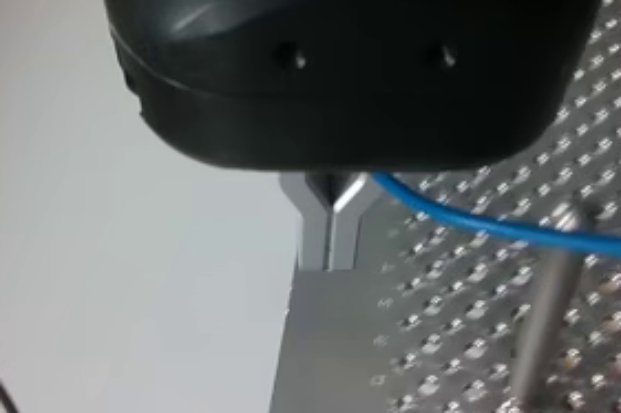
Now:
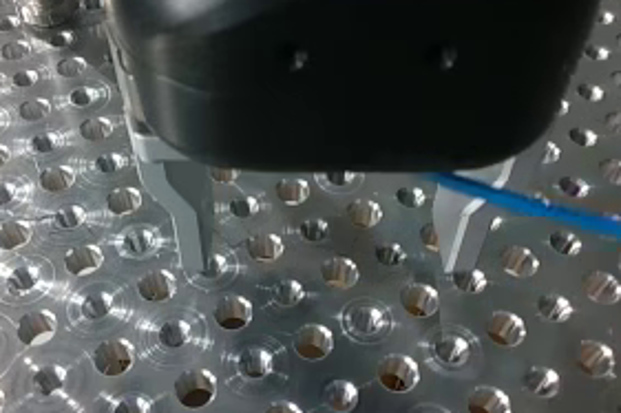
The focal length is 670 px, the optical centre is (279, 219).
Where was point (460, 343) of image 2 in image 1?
out of view
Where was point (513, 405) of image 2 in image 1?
out of view
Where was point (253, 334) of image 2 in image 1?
out of view
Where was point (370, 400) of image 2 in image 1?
out of view
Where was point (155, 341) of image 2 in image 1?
out of view
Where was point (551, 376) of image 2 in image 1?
out of view
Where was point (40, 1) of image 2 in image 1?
[524, 403]
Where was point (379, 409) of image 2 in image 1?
out of view
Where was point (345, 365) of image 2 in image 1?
out of view
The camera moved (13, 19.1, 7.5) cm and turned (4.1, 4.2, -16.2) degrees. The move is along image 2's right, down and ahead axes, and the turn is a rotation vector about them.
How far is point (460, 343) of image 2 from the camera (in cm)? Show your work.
In image 1: out of view, so can't triangulate
Depth ≈ 15.5 cm
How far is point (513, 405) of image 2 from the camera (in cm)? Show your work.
In image 1: out of view, so can't triangulate
Depth ≈ 14.6 cm
